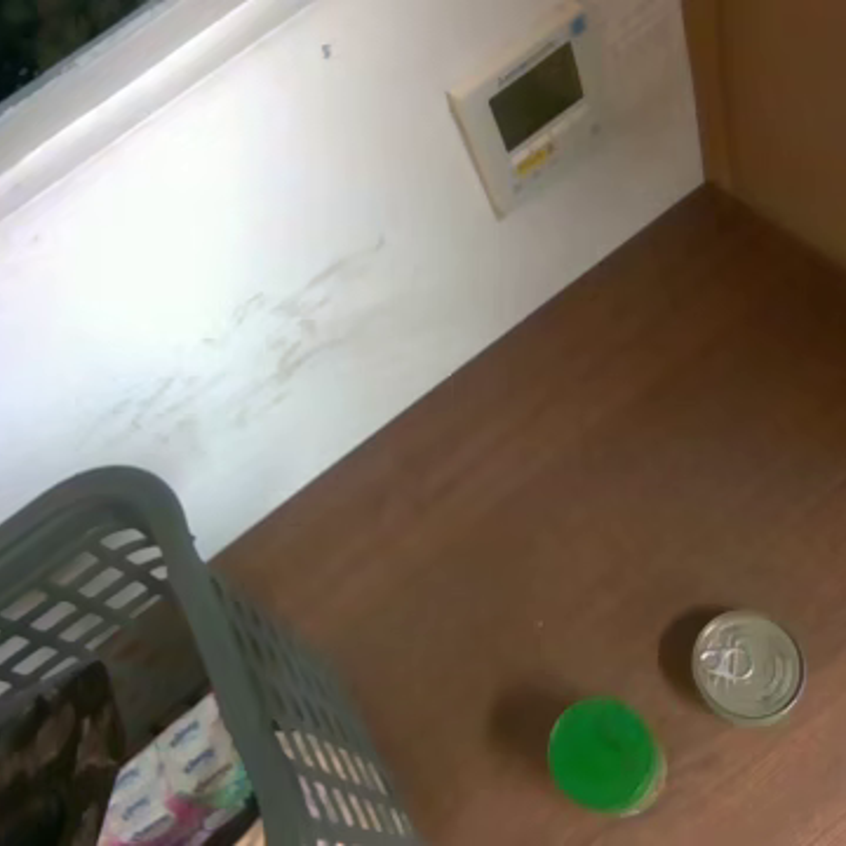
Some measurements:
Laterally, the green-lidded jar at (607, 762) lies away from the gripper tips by 5.3 centimeters to the right.
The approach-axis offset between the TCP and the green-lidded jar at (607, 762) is 26.9 centimeters.
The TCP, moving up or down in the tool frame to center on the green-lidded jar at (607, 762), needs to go 31.7 centimeters down.
